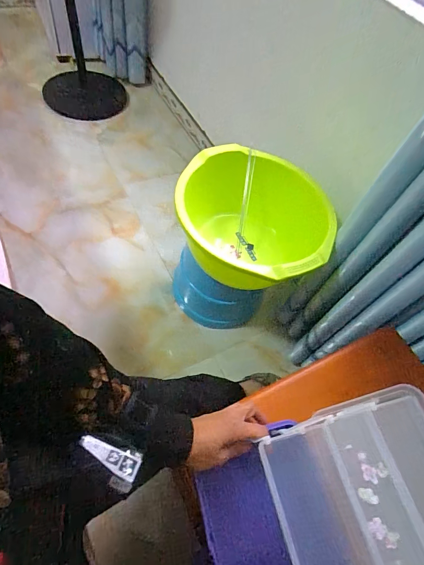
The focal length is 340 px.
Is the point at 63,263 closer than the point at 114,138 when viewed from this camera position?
Yes

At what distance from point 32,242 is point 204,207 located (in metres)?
0.610

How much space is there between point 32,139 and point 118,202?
53.5 centimetres

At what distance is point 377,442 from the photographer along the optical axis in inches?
15.08

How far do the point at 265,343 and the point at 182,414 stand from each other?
0.603 metres

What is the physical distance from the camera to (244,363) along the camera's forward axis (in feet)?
3.529

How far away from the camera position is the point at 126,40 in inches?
59.36

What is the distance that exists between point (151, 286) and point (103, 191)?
0.494 meters

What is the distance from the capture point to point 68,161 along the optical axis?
140.5cm

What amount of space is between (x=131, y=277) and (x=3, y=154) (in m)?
0.841

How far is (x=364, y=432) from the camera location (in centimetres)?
38.7

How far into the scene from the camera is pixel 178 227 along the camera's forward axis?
124.5 cm

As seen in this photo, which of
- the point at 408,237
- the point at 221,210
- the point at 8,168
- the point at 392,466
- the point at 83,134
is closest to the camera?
the point at 392,466

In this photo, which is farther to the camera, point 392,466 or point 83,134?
point 83,134

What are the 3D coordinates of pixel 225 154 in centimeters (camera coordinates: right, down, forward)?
(3.6, -33.2, 88.7)

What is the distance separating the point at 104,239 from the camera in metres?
1.194

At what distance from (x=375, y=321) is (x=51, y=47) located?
1868 mm

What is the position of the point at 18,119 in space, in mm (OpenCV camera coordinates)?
(-856, -720, 1507)

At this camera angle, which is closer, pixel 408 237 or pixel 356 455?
pixel 356 455

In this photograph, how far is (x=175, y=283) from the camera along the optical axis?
3.667ft

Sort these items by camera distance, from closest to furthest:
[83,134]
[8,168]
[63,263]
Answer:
[63,263] < [8,168] < [83,134]

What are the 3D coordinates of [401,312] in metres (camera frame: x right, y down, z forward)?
(0.394, 0.061, 0.710)

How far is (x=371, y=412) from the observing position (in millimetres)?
394
